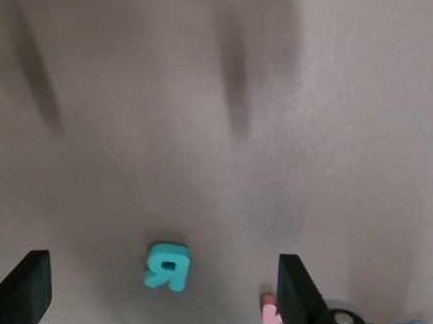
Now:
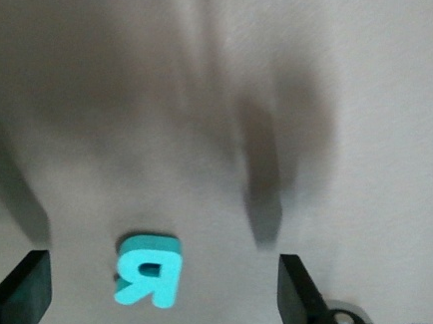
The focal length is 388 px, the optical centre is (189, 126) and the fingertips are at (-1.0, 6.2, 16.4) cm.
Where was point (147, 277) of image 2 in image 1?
[166, 270]
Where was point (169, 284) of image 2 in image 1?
[181, 276]
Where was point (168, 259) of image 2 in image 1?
[180, 260]
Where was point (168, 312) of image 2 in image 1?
[180, 293]
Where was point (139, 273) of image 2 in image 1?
[161, 267]
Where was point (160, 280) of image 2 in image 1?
[175, 273]
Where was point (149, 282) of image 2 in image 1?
[167, 274]
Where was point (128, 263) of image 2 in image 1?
[154, 261]
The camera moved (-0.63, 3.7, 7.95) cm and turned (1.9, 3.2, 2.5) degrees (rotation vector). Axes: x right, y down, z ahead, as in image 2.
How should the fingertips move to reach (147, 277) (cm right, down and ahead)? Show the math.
Same point in image 1: (166, 270)
Lens distortion: small
With the camera's turn undone = (166, 270) rotated by (-1.9, -3.2, -2.5) degrees = (150, 287)
Disparity in y = 287 - 277 = 10 px
Pixels from centre = 287 - 126 = 161 px
Depth = (focal length * move down - pixels from centre * move ahead) / disparity = (388 * 3.7 - 161 * 7.95) / 10 = (1435.6 - 1279.95) / 10 = 155.65 / 10 = 15.6 cm
Right of the camera = (x - centre x) * depth / focal length = (147 - 189) * 15.6 / 388 = -1.7 cm
Down from the camera = (y - centre y) * depth / focal length = (277 - 126) * 15.6 / 388 = 6.1 cm
From the fingertips = (right, down, depth) - fingertips = (-1.7, 6.1, 15.6) - (-1.0, 6.2, 16.4) = (-0.7, -0.1, -0.8) cm
Between the fingers? yes
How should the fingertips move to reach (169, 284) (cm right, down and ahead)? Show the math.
Same point in image 1: (181, 276)
Lens distortion: small
With the camera's turn undone = (181, 276) rotated by (-1.9, -3.2, -2.5) degrees = (166, 292)
Disparity in y = 292 - 284 = 8 px, too small to triangulate
Estimated depth: about 15.9 cm
Right of the camera = (x - centre x) * depth / focal length = (169 - 189) * 15.9 / 388 = -0.8 cm
Down from the camera = (y - centre y) * depth / focal length = (284 - 126) * 15.9 / 388 = 6.5 cm
From the fingertips = (right, down, depth) - fingertips = (-0.8, 6.5, 15.9) - (-1.0, 6.2, 16.4) = (0.2, 0.3, -0.5) cm
Between the fingers? yes
